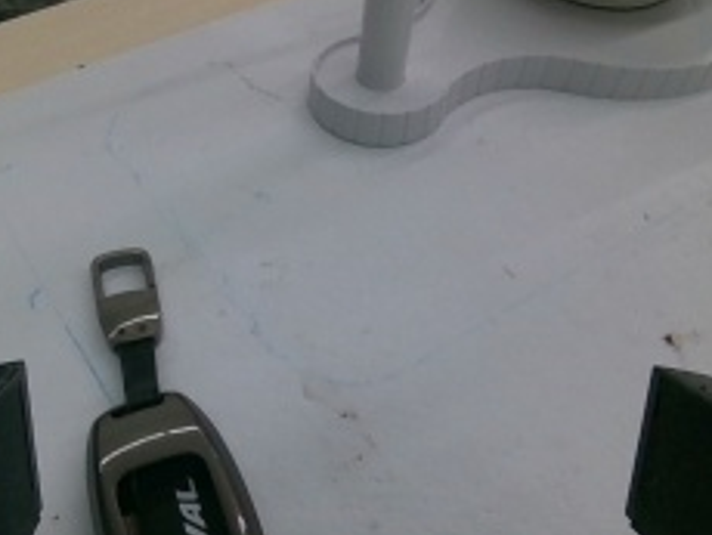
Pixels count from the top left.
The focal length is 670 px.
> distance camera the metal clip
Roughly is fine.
22 cm
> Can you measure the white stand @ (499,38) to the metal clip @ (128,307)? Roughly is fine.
21 cm
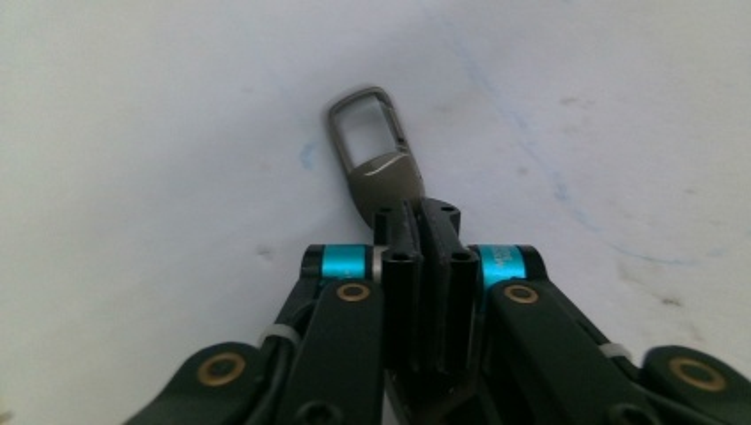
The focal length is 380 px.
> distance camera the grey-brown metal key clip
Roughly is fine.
9 cm
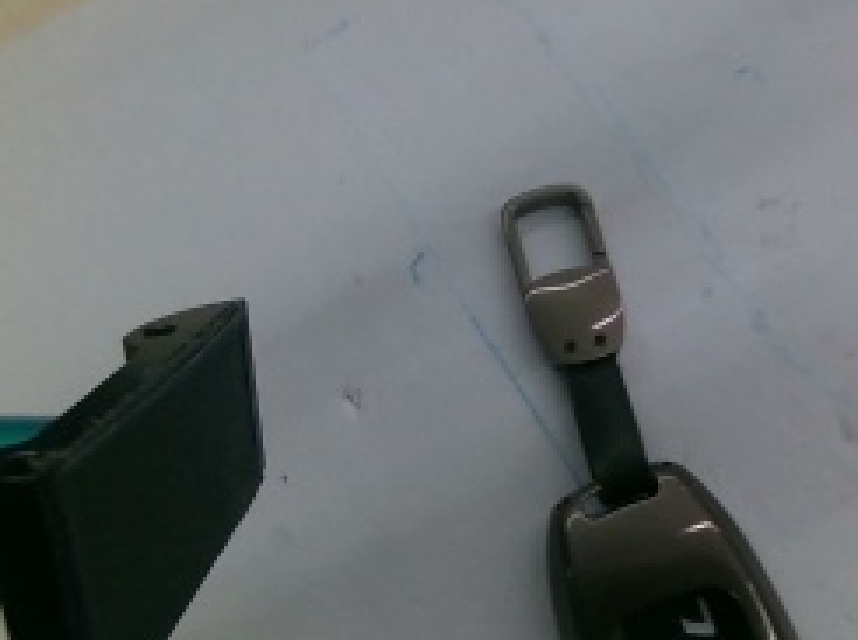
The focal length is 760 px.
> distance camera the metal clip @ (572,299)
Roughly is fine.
16 cm
